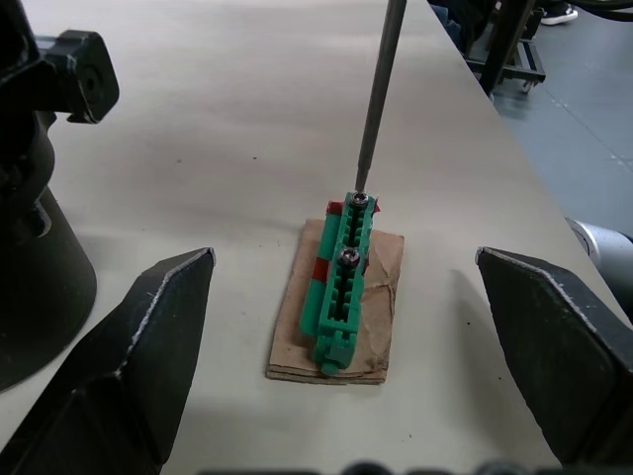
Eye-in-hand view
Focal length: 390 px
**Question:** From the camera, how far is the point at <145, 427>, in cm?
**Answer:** 6.3

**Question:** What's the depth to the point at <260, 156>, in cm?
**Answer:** 14.1

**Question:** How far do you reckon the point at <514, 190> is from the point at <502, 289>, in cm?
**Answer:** 6.1

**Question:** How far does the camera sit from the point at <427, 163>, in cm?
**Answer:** 14.4

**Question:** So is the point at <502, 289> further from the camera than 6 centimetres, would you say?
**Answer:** Yes.

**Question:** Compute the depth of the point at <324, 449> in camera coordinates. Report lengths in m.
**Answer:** 0.076

